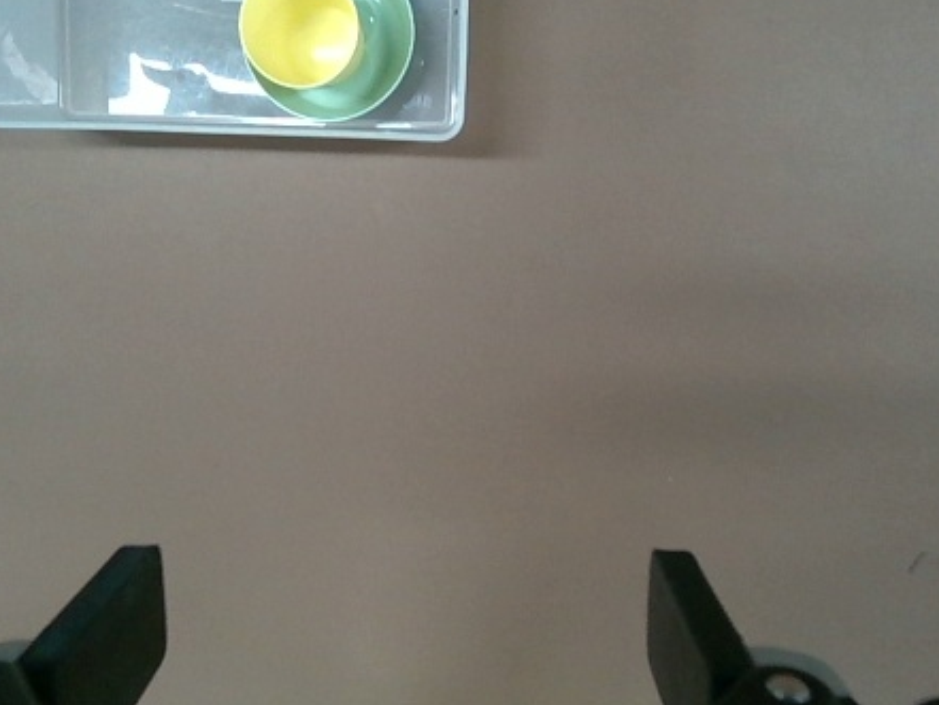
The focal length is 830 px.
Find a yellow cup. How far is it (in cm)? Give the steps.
Pixel: (297, 18)
Edges: (239, 26), (358, 26)
Span in pixels = 358 - 239 = 119 px
Real span ≈ 7.5 cm
Depth = focal length * real span / span in pixels = 830 * 7.5 / 119 = 52.3 cm
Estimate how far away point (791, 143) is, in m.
0.599
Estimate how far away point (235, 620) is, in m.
0.672
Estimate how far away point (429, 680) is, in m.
0.672
